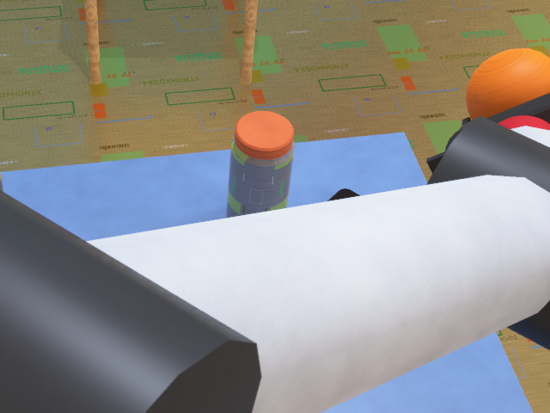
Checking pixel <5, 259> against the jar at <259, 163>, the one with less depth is pixel <5, 259>.
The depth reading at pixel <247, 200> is nine hundred seventy-five millimetres.
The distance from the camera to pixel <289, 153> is nine hundred forty-nine millimetres.
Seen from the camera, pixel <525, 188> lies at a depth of four hundred eighty millimetres.
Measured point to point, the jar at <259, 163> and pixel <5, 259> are seven hundred fourteen millimetres apart.
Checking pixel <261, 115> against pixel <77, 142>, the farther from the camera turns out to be pixel <77, 142>.
